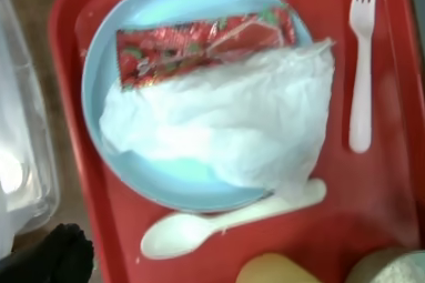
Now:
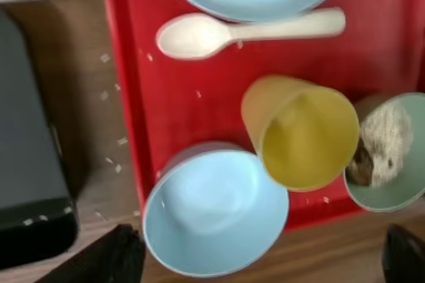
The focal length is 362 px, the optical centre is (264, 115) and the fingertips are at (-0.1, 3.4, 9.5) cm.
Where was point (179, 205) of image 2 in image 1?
out of view
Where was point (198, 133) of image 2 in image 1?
out of view
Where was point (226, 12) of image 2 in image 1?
[207, 204]
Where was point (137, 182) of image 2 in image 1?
out of view
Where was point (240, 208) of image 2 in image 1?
out of view
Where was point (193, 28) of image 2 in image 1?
[175, 227]
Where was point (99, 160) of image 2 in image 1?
out of view
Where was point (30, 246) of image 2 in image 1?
out of view
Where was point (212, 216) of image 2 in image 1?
out of view
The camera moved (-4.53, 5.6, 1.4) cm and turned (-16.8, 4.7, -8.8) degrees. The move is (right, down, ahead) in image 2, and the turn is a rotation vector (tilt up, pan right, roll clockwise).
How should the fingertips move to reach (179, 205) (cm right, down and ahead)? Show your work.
Same point in image 1: out of view, so can't triangulate
Depth by eye ≈ 32.0 cm
Right of the camera = (x − centre x) × depth / focal length = (179 − 264) × 32.0 / 362 = -7.5 cm
Down from the camera = (y − centre y) × depth / focal length = (205 − 115) × 32.0 / 362 = 8.0 cm
From the fingertips = (right, down, depth) − fingertips = (-7.5, 8.0, 32.0) − (-0.1, 3.4, 9.5) = (-7.4, 4.6, 22.5) cm
Between the fingers? no
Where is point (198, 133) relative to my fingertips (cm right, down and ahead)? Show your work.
Same point in image 1: out of view, so can't triangulate
Depth by eye ≈ 31.1 cm
Right of the camera = (x − centre x) × depth / focal length = (198 − 264) × 31.1 / 362 = -5.7 cm
Down from the camera = (y − centre y) × depth / focal length = (133 − 115) × 31.1 / 362 = 1.5 cm
From the fingertips = (right, down, depth) − fingertips = (-5.7, 1.5, 31.1) − (-0.1, 3.4, 9.5) = (-5.6, -1.9, 21.6) cm
Between the fingers? no
